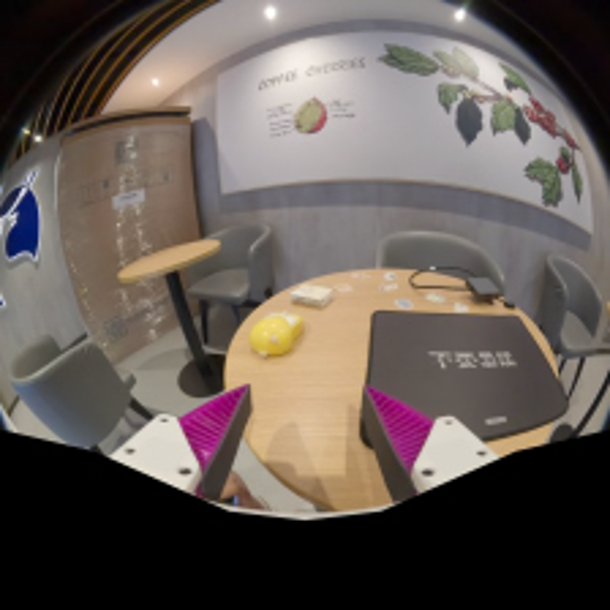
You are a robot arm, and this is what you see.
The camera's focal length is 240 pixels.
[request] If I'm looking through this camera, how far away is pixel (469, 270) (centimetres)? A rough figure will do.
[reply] Approximately 94 cm.
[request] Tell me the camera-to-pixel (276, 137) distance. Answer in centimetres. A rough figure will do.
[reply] Approximately 128 cm.
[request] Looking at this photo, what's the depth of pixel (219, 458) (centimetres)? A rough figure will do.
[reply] Approximately 8 cm.
